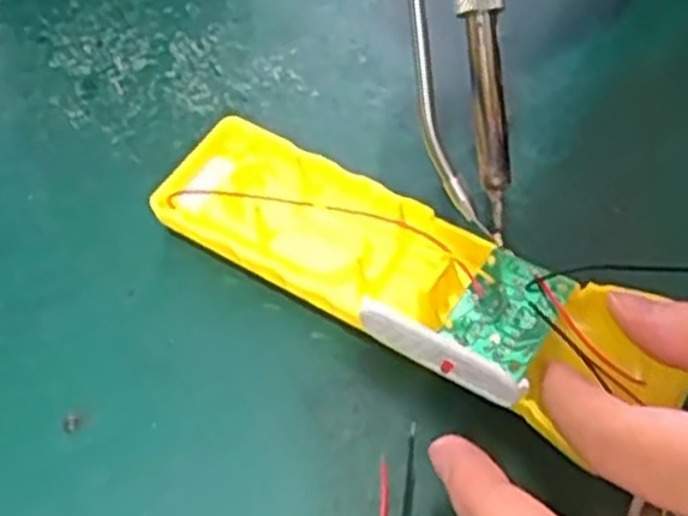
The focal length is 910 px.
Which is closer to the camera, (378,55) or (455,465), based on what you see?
(455,465)

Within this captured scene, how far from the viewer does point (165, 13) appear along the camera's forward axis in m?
0.345

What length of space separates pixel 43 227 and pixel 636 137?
20.2cm

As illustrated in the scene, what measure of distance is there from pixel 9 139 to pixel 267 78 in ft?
0.299

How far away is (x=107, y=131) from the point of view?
1.040 ft

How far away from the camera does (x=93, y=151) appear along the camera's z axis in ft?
1.028

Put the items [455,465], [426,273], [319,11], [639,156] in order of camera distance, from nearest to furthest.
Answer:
[455,465]
[426,273]
[639,156]
[319,11]

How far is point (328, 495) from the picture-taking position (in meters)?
0.250

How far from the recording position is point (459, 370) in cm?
24.2

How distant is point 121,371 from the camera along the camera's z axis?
27.3 cm

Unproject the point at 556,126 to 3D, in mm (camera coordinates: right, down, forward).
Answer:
(74, -46, 313)

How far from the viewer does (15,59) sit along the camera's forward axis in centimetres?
33.3

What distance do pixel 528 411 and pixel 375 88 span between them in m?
0.138

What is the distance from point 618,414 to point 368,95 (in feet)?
0.519

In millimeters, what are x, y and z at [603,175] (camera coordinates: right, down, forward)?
(86, -27, 299)

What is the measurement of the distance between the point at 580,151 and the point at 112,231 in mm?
157

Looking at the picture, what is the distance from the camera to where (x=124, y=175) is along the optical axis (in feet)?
1.008

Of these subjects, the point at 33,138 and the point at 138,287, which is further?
the point at 33,138

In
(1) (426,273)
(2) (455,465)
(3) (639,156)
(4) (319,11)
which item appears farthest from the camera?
(4) (319,11)

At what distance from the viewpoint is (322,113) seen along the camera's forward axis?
31.9 centimetres

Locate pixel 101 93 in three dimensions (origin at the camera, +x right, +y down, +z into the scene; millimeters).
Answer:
(-86, -58, 325)

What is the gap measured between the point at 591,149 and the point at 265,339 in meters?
0.128
